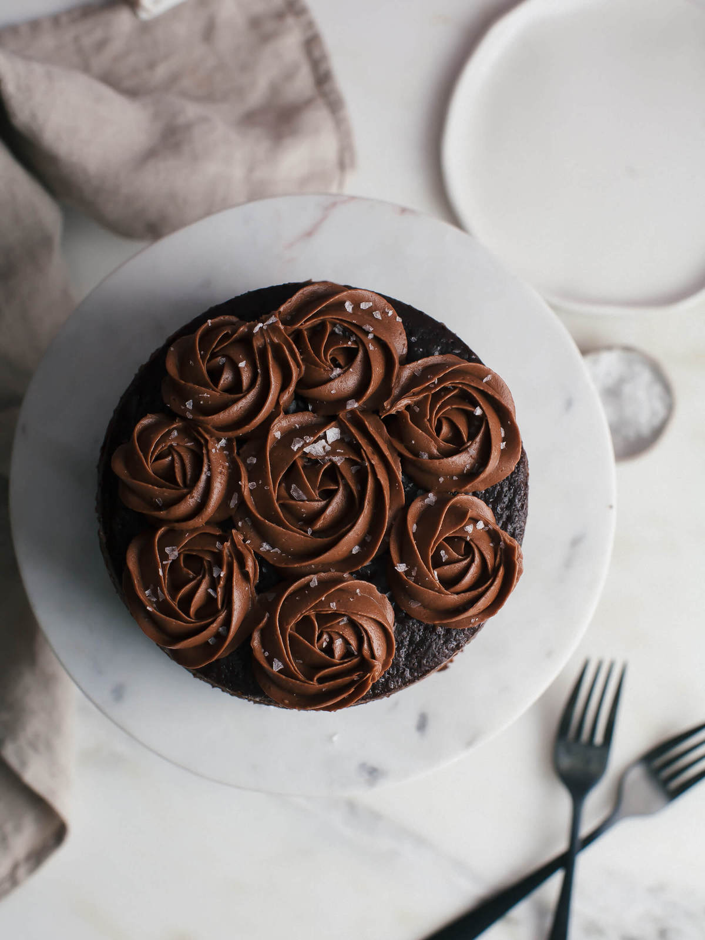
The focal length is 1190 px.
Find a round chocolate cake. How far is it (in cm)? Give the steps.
Position in the image: (311, 497)
Edge pixels: (101, 541), (521, 451)
Apparent size = √((521 − 101)² + (541 − 451)²) = 430 px
True size ≈ 15.2 cm
Distance from the camera = focal length × true size ÷ apparent size = 1190 × 15.2 ÷ 430 = 42.1 cm
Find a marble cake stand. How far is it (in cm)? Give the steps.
Position in the image: (388, 271)
Edge pixels: (16, 529), (608, 459)
Apparent size = √((608 − 16)² + (529 − 459)²) = 596 px
True size ≈ 23.5 cm
Distance from the camera = focal length × true size ÷ apparent size = 1190 × 23.5 ÷ 596 = 46.9 cm
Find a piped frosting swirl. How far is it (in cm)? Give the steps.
Position in the image: (322, 643)
Edge pixels: (262, 688), (383, 596)
Apparent size = √((383 − 262)² + (688 − 596)²) = 152 px
True size ≈ 5.3 cm
Distance from the camera = focal length × true size ÷ apparent size = 1190 × 5.3 ÷ 152 = 41.5 cm
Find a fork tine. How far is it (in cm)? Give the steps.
Position in the image: (571, 704)
Edge pixels: (559, 737), (587, 659)
Apparent size = √((587 − 559)² + (737 − 659)²) = 83 px
True size ≈ 3.7 cm
Distance from the camera = focal length × true size ÷ apparent size = 1190 × 3.7 ÷ 83 = 53.0 cm
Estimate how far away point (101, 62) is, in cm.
54.7
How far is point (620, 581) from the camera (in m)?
0.553
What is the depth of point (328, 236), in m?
0.473
